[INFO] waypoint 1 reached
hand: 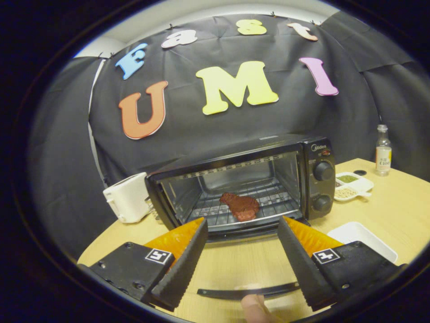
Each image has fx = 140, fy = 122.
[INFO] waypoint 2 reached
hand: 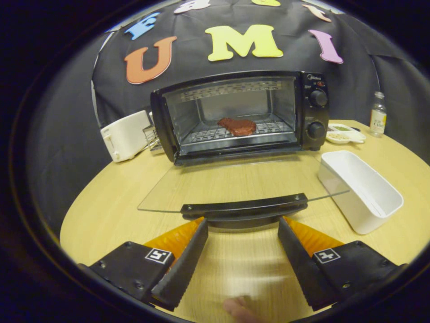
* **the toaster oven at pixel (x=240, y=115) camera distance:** 43cm
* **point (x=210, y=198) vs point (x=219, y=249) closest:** point (x=219, y=249)
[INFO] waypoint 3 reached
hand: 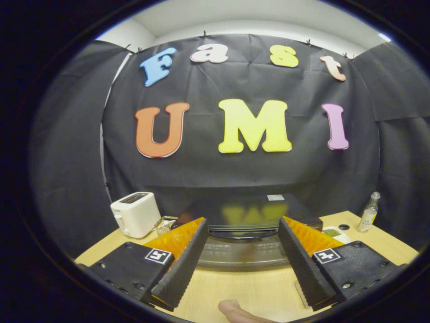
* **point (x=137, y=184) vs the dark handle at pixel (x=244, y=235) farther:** point (x=137, y=184)
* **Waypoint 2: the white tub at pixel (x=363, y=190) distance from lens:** 12cm
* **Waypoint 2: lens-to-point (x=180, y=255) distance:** 8cm
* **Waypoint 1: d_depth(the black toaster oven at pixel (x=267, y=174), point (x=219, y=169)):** 19cm
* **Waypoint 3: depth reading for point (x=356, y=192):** 52cm
